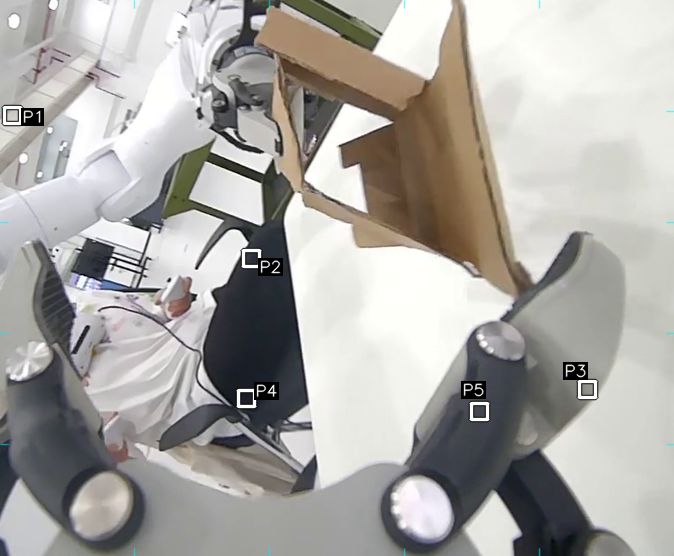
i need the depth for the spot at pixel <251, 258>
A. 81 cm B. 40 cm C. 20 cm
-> A.
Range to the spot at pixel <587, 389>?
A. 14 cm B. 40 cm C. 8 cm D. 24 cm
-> C.
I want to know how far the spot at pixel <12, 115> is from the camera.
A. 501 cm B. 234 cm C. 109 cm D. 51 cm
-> A.
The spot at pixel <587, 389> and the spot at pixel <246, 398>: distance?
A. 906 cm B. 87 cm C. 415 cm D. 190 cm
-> B.
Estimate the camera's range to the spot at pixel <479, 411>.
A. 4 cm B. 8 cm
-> B.
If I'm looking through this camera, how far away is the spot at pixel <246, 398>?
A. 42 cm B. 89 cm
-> B.
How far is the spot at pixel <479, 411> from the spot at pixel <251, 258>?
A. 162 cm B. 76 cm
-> B.
